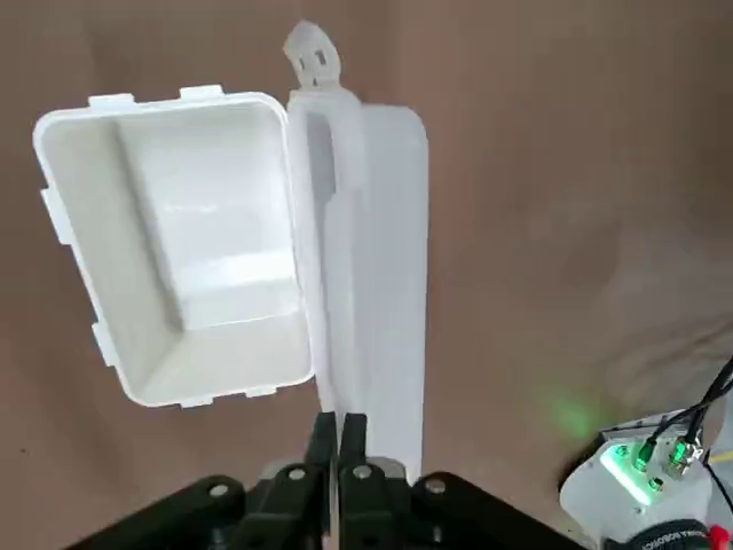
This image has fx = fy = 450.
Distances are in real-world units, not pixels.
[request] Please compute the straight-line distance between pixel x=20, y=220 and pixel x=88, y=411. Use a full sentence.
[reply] The estimated distance from pixel x=88, y=411 to pixel x=20, y=220 is 20.9 centimeters.
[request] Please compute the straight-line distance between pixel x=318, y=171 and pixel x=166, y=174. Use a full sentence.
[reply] The estimated distance from pixel x=166, y=174 to pixel x=318, y=171 is 25.7 centimeters.
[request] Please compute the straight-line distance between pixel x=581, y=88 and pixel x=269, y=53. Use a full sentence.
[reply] The estimated distance from pixel x=269, y=53 to pixel x=581, y=88 is 27.9 centimeters.
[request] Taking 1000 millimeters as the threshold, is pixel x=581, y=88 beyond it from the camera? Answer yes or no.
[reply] no
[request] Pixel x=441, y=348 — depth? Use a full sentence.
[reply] Pixel x=441, y=348 is at a depth of 50.8 centimeters.
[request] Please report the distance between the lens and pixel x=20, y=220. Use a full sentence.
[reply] The z-distance from the camera to pixel x=20, y=220 is 36.7 centimeters.
